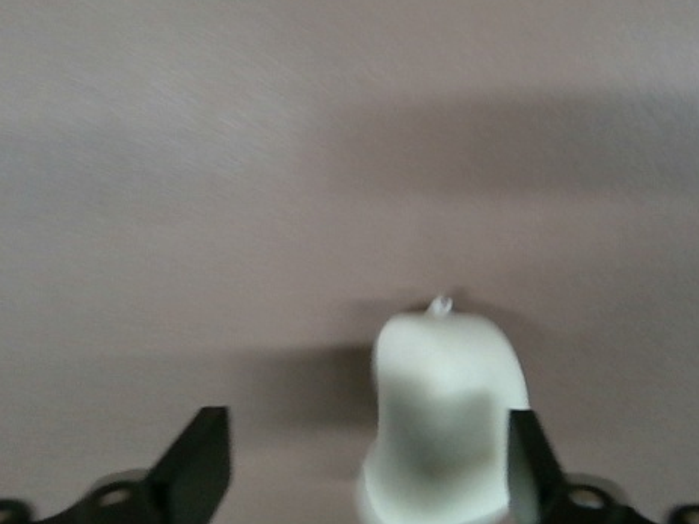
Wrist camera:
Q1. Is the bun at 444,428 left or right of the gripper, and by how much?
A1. right 0.9 in

